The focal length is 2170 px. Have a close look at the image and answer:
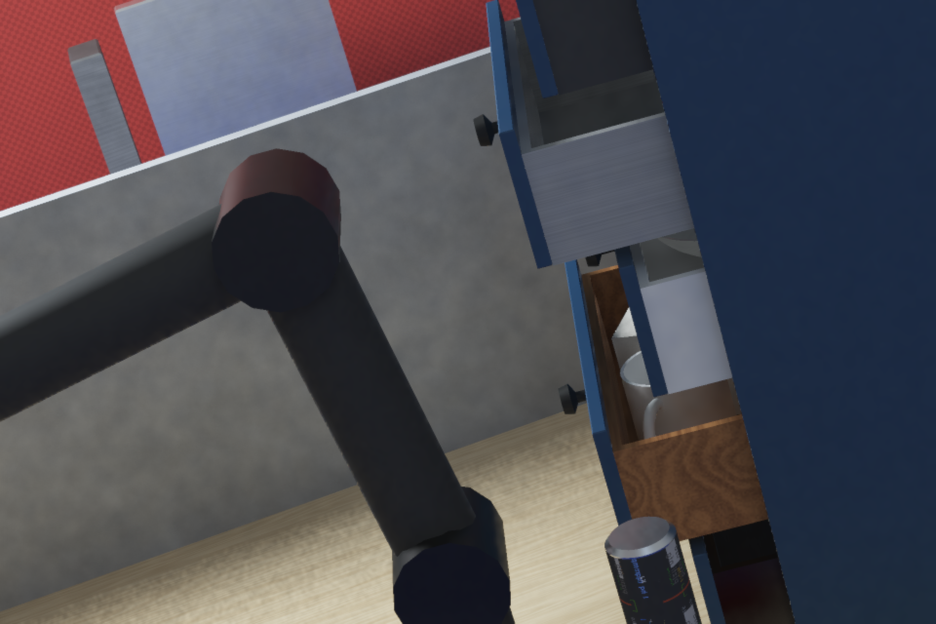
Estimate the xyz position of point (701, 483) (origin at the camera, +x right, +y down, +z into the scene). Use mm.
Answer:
(187, 137, 1735)

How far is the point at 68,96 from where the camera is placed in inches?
180.81

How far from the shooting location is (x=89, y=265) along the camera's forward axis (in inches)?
86.71

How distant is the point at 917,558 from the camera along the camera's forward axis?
1.740 meters

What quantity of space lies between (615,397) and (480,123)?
0.271 m

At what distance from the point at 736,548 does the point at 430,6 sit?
2.910m

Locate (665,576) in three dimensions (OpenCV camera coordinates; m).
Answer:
(0.141, 0.188, 1.542)

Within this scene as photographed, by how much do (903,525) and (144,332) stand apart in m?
0.620

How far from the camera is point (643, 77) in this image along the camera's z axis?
1994 mm

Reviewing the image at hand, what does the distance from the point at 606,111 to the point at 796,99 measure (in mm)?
382

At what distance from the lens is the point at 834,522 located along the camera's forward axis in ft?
5.662

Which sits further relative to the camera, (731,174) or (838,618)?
(838,618)

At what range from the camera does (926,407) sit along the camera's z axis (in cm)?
168.8

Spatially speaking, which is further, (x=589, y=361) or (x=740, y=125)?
(x=589, y=361)

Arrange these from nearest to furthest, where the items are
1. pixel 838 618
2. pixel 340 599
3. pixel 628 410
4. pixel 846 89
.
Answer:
pixel 846 89 → pixel 838 618 → pixel 628 410 → pixel 340 599

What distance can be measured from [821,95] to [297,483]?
92.9 cm

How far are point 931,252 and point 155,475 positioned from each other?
38.18 inches

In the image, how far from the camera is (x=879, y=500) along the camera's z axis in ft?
5.640

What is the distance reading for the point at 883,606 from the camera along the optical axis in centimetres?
175.7

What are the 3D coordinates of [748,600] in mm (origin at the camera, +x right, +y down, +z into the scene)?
(230, 236, 1778)

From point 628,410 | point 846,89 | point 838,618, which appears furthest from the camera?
point 628,410

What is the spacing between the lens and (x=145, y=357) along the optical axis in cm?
224.7
